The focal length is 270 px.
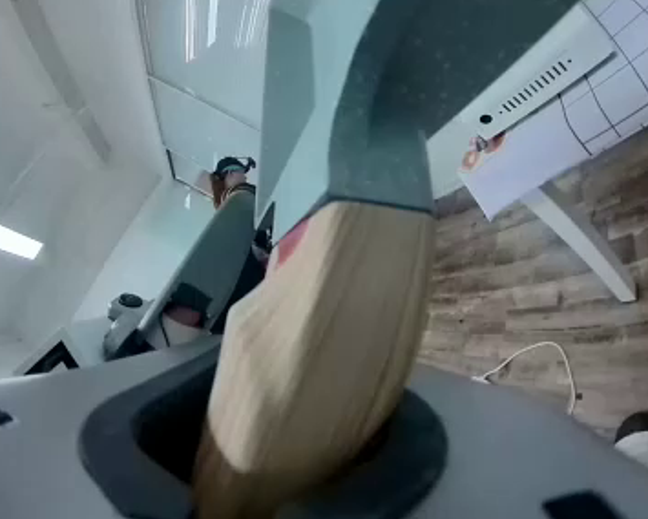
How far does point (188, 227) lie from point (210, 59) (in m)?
2.377

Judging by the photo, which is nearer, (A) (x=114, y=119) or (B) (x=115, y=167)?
(A) (x=114, y=119)

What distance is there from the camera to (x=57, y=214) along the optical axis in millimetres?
2511

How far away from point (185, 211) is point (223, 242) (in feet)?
12.062

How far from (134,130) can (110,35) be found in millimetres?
1345

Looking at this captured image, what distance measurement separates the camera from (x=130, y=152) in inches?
116.15

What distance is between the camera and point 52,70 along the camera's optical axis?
141.7 centimetres

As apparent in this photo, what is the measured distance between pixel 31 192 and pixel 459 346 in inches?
155.53

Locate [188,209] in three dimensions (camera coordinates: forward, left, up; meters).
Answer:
(3.336, 1.782, 0.629)

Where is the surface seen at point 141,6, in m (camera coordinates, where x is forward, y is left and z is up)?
(0.995, 1.060, 1.492)

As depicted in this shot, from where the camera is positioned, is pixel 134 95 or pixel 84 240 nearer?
pixel 134 95

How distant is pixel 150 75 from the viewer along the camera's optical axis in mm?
1569

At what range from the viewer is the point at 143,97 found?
1802 millimetres

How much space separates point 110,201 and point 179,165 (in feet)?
3.626

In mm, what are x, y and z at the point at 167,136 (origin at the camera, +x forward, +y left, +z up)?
(2359, 1605, 1238)

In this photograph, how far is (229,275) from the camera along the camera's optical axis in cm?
14.0

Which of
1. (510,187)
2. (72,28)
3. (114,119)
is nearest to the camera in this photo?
(510,187)

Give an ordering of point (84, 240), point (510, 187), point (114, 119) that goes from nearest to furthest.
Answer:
point (510, 187) → point (114, 119) → point (84, 240)

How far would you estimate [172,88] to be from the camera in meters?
1.663

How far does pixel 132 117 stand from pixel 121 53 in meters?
0.899

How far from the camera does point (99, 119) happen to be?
238.6cm

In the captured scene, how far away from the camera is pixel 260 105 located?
1613 mm

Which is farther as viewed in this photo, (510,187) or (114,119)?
(114,119)
